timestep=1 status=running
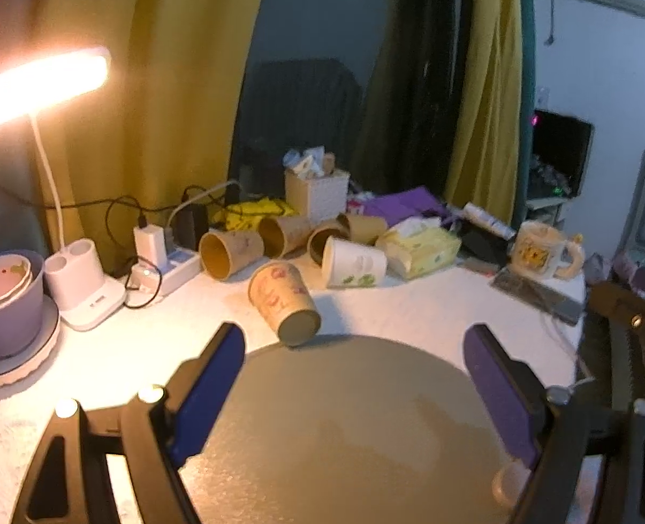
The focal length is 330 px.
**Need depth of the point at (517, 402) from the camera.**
0.070 m

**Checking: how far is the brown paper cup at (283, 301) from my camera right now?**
0.354 m

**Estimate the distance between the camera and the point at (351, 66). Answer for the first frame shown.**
0.842 m

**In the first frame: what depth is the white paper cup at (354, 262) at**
0.458 m

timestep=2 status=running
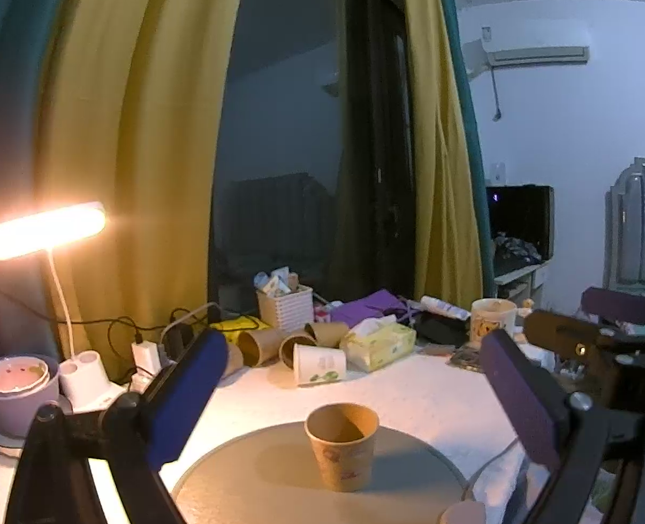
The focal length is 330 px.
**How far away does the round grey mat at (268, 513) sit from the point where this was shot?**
0.262 m

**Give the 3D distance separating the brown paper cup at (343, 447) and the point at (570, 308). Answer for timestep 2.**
2.406 m

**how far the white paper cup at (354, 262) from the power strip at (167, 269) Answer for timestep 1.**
0.273 m

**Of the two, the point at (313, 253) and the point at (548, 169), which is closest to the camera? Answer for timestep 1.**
the point at (313, 253)

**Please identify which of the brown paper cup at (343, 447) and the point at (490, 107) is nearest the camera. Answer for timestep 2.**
the brown paper cup at (343, 447)

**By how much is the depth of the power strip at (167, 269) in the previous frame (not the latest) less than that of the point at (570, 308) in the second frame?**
1.436 m

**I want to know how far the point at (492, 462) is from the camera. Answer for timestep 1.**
0.234 m

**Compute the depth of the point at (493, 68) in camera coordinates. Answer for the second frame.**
1.960 m

